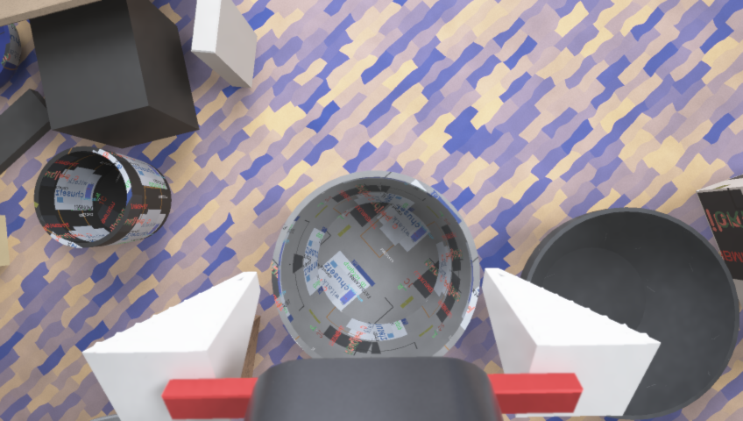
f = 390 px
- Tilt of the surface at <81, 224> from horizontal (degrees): 88
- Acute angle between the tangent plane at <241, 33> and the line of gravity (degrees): 0
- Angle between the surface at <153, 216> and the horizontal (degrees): 87
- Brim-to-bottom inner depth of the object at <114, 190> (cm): 4.7
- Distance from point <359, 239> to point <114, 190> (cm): 19.6
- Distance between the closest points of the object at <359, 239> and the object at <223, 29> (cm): 10.5
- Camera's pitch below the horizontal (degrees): 87
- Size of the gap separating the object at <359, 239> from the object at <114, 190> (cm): 10.5
